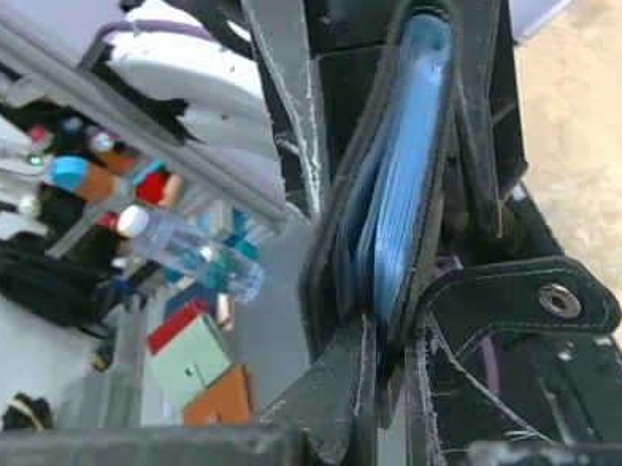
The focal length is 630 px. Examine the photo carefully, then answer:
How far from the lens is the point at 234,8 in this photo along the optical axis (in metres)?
0.303

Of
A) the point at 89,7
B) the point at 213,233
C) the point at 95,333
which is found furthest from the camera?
the point at 95,333

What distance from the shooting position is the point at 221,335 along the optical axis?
2.665 feet

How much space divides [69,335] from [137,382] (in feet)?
1.597

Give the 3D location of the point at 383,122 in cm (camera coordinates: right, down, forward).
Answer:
(1.6, -2.4, 13.7)

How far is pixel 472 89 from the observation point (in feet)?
0.549

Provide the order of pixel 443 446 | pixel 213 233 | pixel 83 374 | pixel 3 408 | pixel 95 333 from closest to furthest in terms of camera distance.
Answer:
pixel 443 446 < pixel 213 233 < pixel 3 408 < pixel 83 374 < pixel 95 333

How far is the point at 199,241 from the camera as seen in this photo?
0.763 metres

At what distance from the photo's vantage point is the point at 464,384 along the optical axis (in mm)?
93

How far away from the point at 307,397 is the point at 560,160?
1.708 ft

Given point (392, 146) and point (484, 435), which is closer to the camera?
point (484, 435)

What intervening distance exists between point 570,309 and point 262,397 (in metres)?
0.572

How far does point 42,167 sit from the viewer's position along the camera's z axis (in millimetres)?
1536

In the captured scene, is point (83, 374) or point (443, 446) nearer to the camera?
point (443, 446)

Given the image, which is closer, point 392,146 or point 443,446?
point 443,446

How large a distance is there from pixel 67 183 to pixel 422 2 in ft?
2.489

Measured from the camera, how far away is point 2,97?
111.1 centimetres

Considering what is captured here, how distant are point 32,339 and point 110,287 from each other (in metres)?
0.376

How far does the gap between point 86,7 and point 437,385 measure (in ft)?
2.114

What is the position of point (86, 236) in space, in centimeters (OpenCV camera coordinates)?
(-54.5, 1.1, 162.2)

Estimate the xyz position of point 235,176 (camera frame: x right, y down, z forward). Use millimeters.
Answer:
(-91, -70, 802)

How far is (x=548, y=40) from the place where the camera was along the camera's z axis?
638mm

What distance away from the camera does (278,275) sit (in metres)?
0.790
